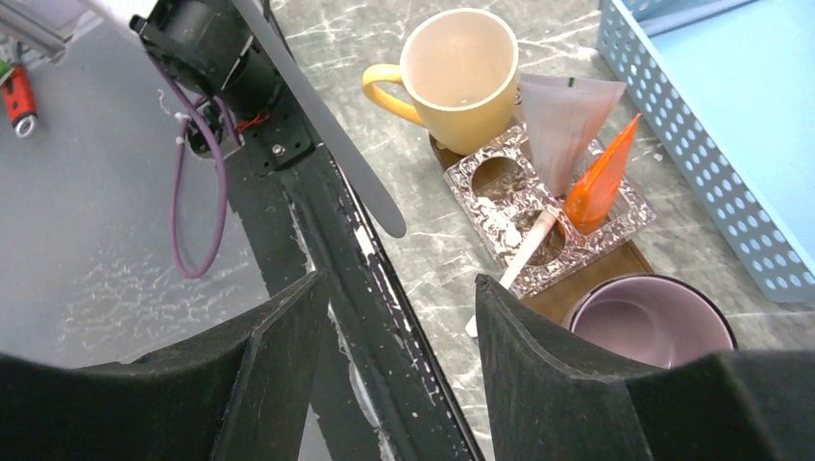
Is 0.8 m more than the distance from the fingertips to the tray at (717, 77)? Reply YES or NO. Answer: YES
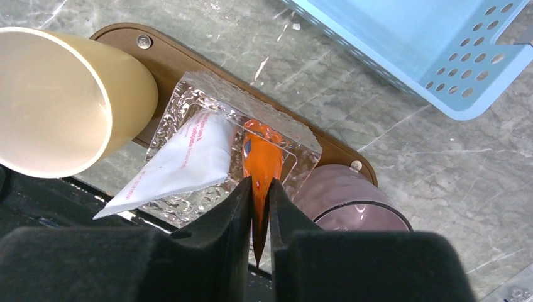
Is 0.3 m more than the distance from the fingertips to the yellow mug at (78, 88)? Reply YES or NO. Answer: YES
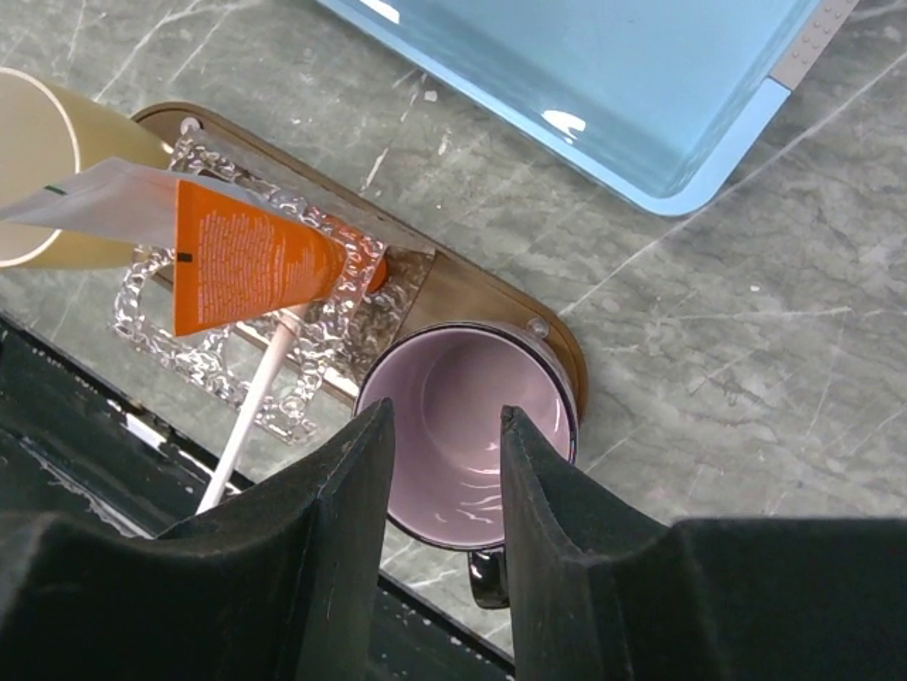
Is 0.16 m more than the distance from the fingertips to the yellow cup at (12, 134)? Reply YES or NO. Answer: NO
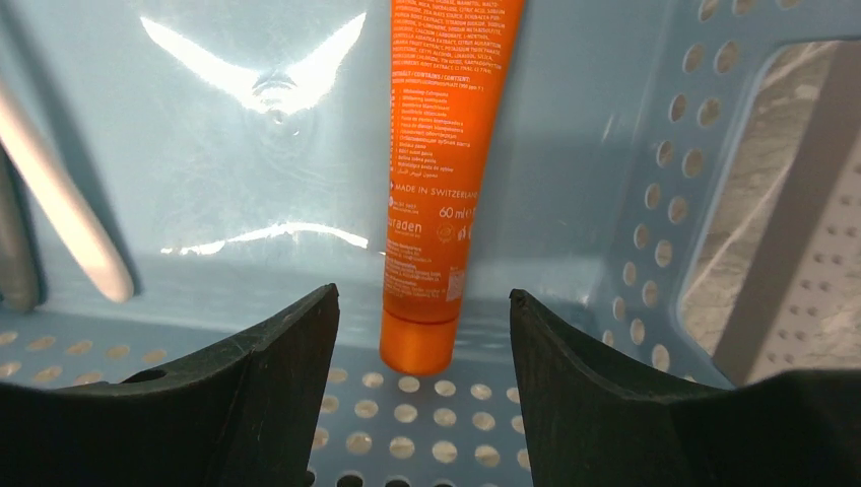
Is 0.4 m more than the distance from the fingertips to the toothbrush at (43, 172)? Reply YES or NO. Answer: YES
